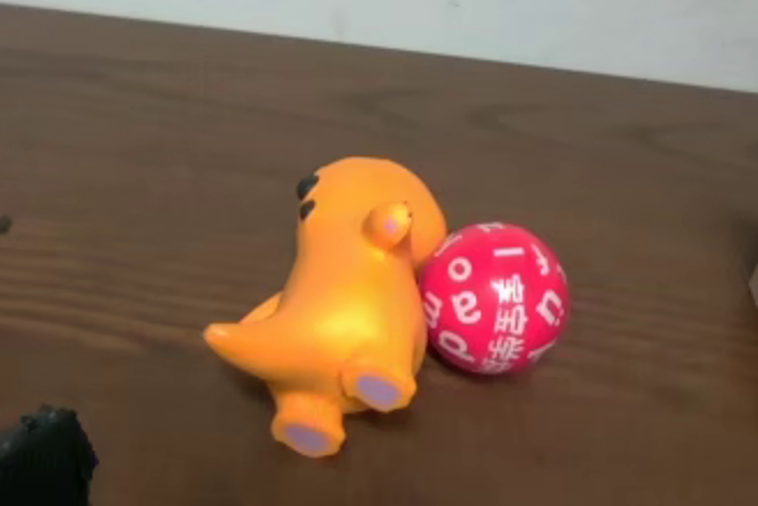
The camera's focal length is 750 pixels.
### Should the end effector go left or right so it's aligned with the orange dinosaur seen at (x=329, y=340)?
Left!

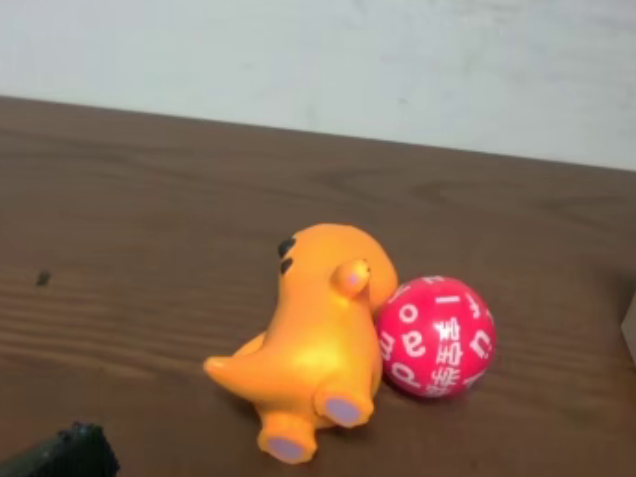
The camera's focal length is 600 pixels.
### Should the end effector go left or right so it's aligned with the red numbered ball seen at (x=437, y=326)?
Right!

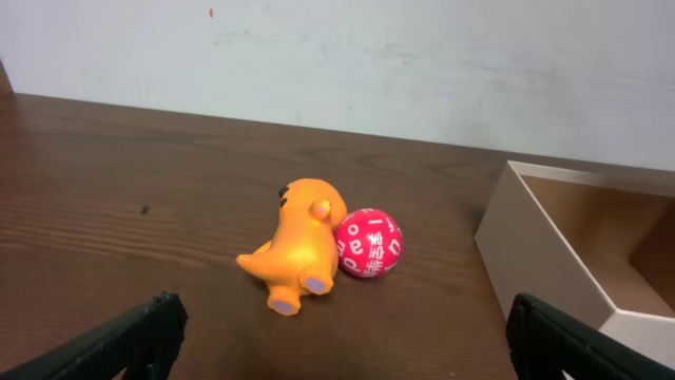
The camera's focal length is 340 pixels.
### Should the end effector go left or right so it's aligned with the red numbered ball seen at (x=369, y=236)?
Right!

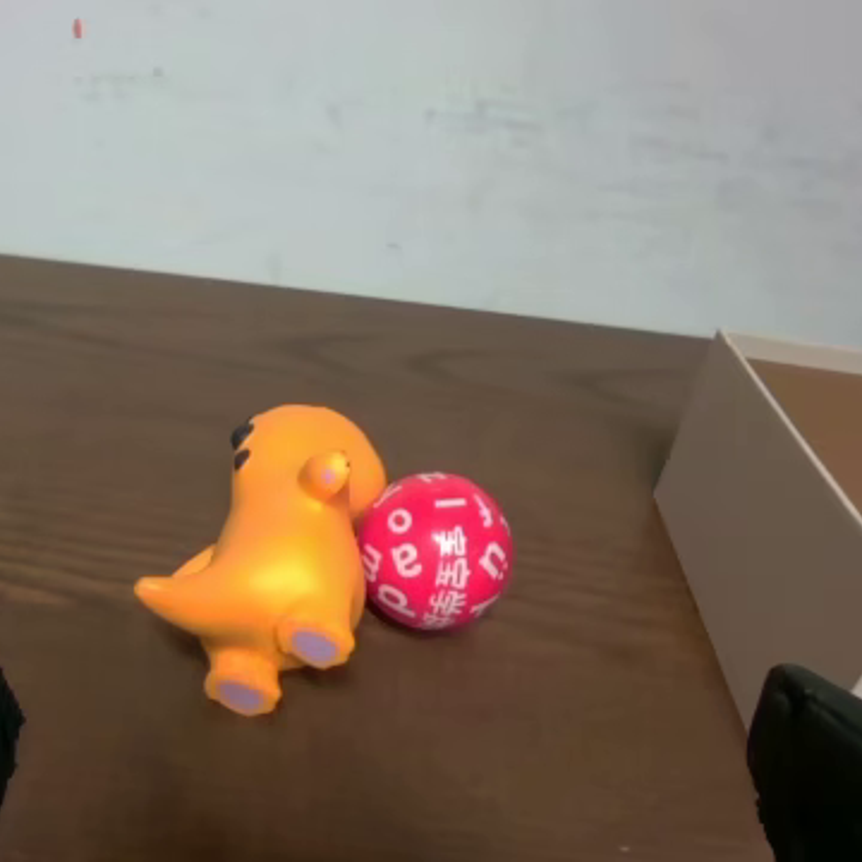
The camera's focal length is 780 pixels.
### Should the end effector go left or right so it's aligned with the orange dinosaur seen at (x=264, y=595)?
Left!

